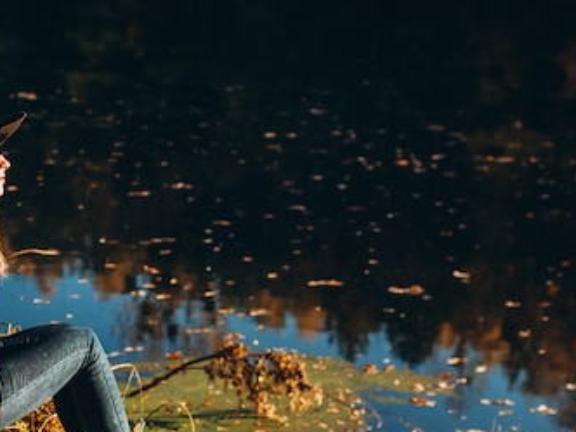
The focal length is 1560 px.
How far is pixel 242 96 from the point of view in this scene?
86.9 feet

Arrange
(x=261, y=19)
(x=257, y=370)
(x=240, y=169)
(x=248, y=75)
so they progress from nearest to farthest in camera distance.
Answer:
(x=257, y=370)
(x=240, y=169)
(x=248, y=75)
(x=261, y=19)

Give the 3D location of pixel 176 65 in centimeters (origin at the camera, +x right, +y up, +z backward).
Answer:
(-222, 300, -3090)

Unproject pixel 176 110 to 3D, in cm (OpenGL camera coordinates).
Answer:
(-177, 168, -2457)

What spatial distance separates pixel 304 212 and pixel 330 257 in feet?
6.72

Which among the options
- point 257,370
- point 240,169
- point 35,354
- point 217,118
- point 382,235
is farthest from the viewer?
point 217,118

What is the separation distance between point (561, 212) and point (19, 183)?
20.4ft

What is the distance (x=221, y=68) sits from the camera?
100ft

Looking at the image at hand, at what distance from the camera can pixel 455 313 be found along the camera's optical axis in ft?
43.3

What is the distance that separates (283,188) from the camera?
18492mm

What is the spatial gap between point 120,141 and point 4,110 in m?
3.30

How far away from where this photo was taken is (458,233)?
1646cm

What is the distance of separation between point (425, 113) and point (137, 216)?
388 inches

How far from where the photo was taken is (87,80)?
28.1 meters

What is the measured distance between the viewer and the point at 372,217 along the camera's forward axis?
17.0m

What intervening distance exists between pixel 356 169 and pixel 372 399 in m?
9.53

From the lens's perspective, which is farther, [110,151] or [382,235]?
[110,151]

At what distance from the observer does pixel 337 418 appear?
400 inches

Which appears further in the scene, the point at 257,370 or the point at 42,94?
the point at 42,94

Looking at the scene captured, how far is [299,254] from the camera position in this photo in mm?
15119

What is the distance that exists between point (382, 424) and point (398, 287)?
399 cm

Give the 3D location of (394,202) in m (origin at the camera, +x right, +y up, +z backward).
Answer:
(1.22, 0.16, -17.99)

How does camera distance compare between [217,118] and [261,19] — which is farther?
[261,19]
